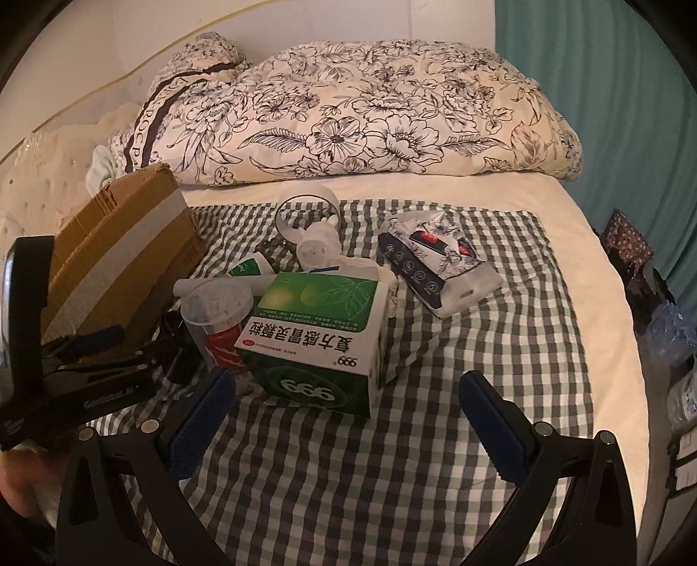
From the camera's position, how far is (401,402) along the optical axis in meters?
0.197

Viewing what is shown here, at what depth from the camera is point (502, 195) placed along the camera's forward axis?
0.372 m

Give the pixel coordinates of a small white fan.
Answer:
(309,227)

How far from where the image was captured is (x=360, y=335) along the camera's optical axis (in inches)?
6.53

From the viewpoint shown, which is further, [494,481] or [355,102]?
[355,102]

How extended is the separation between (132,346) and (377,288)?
30.3 centimetres

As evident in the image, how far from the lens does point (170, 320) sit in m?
0.224

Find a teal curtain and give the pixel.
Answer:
[610, 87]

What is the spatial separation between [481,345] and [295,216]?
0.310 m

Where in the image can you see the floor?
(659, 504)

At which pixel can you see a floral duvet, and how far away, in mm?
(349, 113), 398 mm

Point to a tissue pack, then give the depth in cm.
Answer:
(436, 266), 24.0 cm

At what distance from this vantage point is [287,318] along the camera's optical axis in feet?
0.585

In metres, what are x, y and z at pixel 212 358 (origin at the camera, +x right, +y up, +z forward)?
(-0.108, -0.053, 0.192)

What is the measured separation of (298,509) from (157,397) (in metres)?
0.182

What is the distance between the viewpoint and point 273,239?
353 mm

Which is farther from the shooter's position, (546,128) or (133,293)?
(546,128)

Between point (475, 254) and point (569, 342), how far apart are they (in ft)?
0.434

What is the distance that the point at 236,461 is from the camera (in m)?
0.178

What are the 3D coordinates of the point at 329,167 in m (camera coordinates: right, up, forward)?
(-0.032, 0.218, 0.434)

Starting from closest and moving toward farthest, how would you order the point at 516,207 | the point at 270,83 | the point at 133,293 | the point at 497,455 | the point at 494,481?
the point at 497,455, the point at 494,481, the point at 133,293, the point at 516,207, the point at 270,83

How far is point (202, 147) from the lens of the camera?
425 millimetres

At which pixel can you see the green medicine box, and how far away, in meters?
(318,335), 0.167 meters
